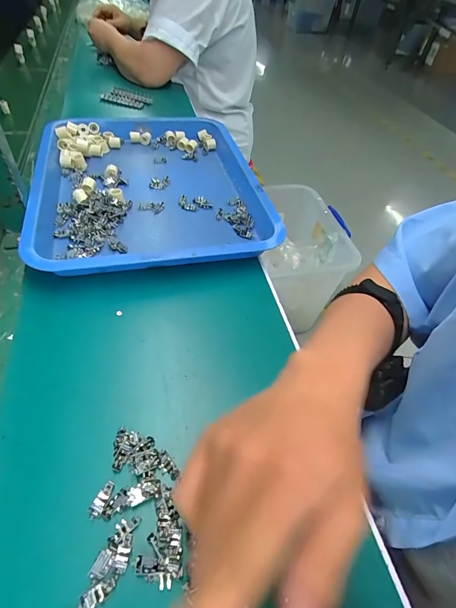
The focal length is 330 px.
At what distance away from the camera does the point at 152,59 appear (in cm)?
90.0

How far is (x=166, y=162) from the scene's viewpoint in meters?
0.619

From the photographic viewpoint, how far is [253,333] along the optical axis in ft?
1.470

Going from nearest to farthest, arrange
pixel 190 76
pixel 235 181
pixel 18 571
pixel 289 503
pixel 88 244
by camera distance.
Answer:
pixel 289 503 → pixel 18 571 → pixel 88 244 → pixel 235 181 → pixel 190 76

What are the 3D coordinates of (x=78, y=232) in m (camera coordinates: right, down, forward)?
(-0.208, -0.099, 0.463)

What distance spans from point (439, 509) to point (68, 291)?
16.29 inches

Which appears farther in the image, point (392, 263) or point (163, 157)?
point (163, 157)

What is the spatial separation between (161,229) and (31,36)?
1087mm

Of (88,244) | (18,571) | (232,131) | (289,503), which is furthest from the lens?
(232,131)

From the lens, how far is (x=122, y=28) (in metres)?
1.068

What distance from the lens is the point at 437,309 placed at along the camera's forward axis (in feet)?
0.939

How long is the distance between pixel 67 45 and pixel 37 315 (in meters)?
1.215

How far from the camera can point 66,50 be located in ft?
3.633

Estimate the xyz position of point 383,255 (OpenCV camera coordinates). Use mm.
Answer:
(166, -52, 353)

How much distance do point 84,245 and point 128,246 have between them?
5.8 cm

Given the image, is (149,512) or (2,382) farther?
(2,382)

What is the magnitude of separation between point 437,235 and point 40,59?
135.6cm

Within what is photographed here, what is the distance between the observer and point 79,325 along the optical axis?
1.259ft

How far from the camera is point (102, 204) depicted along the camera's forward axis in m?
0.496

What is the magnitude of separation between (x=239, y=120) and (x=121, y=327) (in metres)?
0.977

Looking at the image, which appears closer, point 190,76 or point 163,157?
point 163,157

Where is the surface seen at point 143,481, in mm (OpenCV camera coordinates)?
(-70, 147, 274)

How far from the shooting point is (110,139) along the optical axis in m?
0.643
